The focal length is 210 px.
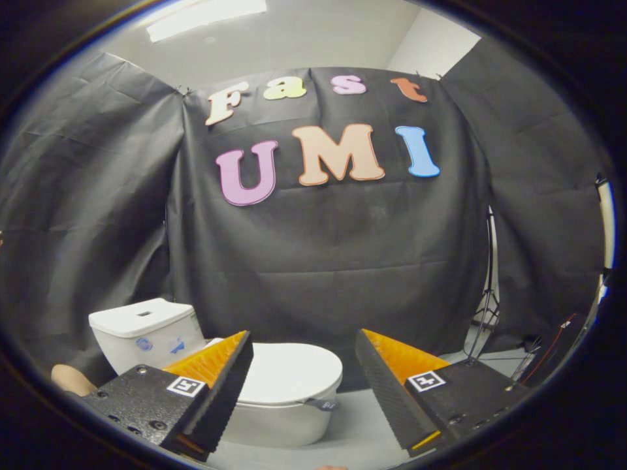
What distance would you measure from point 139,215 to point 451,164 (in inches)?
52.50

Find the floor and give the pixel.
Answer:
(367, 431)

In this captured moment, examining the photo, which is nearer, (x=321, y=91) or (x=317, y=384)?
(x=317, y=384)

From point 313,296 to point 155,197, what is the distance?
2.547 feet

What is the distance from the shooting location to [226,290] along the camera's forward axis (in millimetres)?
715

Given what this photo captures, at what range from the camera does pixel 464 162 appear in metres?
0.743

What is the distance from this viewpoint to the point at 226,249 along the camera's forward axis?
73.1 centimetres

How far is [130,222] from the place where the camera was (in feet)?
1.826

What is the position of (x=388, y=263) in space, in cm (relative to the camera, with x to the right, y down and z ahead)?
(27.5, 11.7, 72.8)

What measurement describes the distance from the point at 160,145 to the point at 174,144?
71mm

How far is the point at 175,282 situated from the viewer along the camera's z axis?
672 mm

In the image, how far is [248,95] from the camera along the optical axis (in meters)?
0.785

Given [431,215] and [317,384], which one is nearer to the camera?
[317,384]

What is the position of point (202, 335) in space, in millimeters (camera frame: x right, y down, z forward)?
(-359, 371, 536)

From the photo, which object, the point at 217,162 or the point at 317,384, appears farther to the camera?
the point at 217,162

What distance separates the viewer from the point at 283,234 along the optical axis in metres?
0.734

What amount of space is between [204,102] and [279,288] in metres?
1.131

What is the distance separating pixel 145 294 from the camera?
1.840 feet
